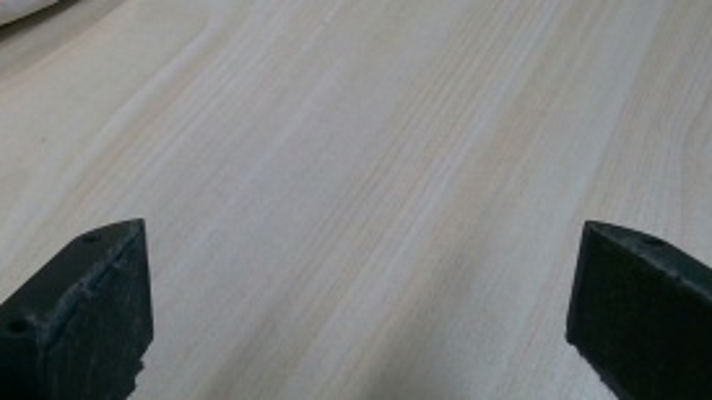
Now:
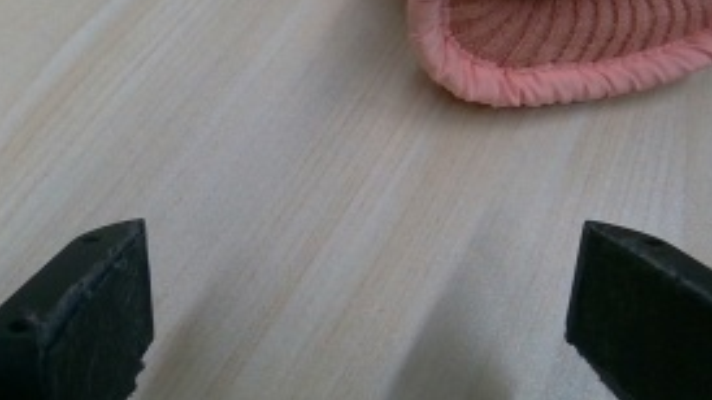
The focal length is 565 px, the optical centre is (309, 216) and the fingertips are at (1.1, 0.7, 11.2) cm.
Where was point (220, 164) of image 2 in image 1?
[248, 224]
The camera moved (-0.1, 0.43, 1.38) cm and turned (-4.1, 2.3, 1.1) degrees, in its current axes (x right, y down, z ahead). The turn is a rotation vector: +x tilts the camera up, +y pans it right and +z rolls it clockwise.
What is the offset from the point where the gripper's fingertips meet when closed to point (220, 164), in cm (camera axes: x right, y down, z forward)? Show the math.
Match in image 1: (248, 224)
Lens distortion: small
Corrected for the turn = (248, 224) rotated by (4.1, -2.3, -1.1) degrees = (225, 185)
Parallax in y = 185 - 164 = 21 px
Pixels from centre = 185 - 216 = -31 px
Depth = (focal length * move down - pixels from centre * move ahead) / parallax = (565 * 0.43 - (-31) * 1.38) / 21 = (242.95 - (-42.78)) / 21 = 285.73 / 21 = 13.6 cm
Right of the camera = (x - centre x) * depth / focal length = (220 - 309) * 13.6 / 565 = -2.1 cm
Down from the camera = (y - centre y) * depth / focal length = (164 - 216) * 13.6 / 565 = -1.3 cm
From the fingertips = (right, down, depth) - fingertips = (-2.1, -1.3, 13.6) - (1.1, 0.7, 11.2) = (-3.2, -2.0, 2.4) cm
Between the fingers? no
